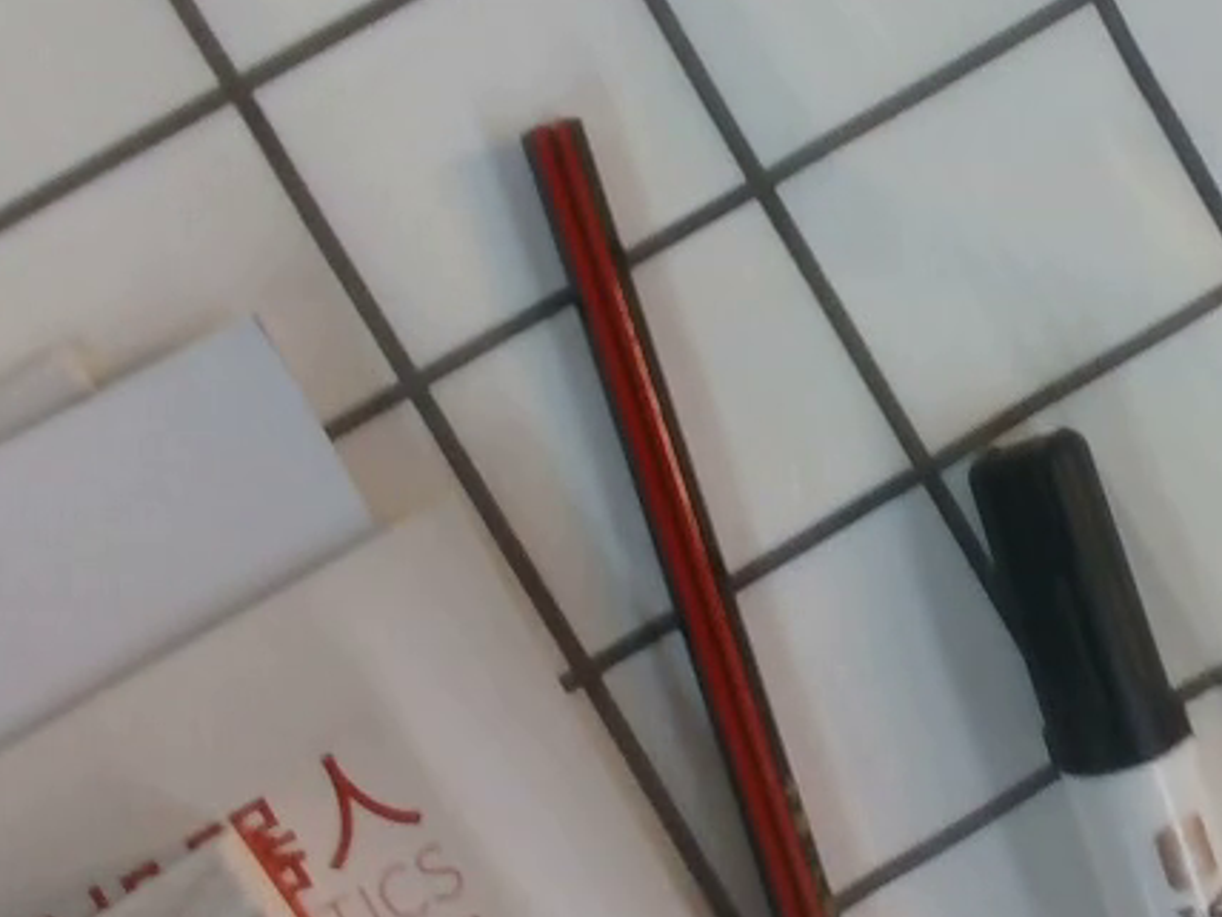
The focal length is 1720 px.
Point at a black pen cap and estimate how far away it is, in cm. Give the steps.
Pixel: (1063, 587)
Edges: (1012, 446), (1129, 765)
Size in pixels = √((1129 − 1012)² + (765 − 446)²) = 340 px
True size ≈ 3.8 cm
Distance from the camera = focal length × true size / size in pixels = 1720 × 3.8 / 340 = 19.2 cm
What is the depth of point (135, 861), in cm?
19.0
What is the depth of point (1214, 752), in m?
0.211
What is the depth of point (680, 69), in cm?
20.9
